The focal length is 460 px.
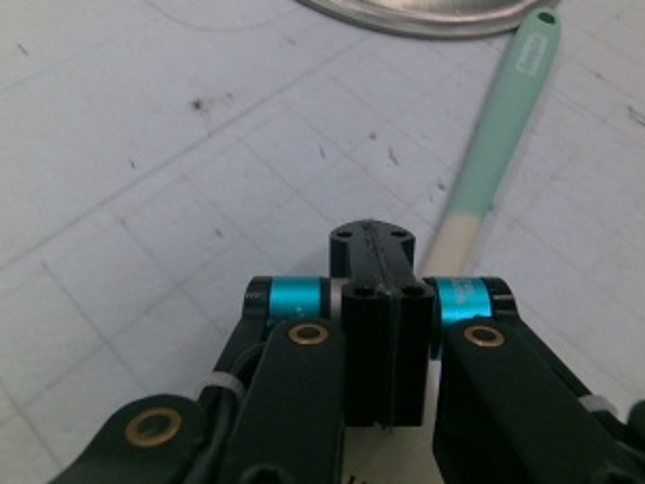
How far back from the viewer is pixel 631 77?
168mm

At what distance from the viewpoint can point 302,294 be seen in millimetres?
78

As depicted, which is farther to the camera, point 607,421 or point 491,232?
point 491,232

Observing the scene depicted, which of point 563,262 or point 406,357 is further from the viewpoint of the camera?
point 563,262

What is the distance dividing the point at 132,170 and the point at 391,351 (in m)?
0.088

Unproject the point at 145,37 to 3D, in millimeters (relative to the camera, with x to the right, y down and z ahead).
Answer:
(-58, -67, 149)

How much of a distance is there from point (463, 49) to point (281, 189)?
0.091 m

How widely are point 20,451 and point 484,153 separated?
137 mm

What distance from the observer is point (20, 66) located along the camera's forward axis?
0.449ft

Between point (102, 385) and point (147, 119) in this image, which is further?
point (147, 119)

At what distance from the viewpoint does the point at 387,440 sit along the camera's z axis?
0.097 m

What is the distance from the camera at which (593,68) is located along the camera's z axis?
16.7 centimetres

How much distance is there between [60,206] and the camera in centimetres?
11.6

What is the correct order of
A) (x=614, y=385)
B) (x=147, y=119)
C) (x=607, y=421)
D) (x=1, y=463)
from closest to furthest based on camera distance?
1. (x=607, y=421)
2. (x=1, y=463)
3. (x=614, y=385)
4. (x=147, y=119)

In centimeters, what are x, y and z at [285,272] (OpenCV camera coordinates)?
(-0.9, 0.8, 11.5)

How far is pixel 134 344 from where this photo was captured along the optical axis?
102 mm

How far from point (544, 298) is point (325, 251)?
5.8cm

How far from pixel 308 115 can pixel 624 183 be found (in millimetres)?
100

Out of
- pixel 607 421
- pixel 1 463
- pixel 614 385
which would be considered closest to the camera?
pixel 607 421

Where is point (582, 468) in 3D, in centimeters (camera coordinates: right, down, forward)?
(2.6, 2.3, 4.6)

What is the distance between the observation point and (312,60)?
15.2cm

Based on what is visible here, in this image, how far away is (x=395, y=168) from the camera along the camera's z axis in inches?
5.29
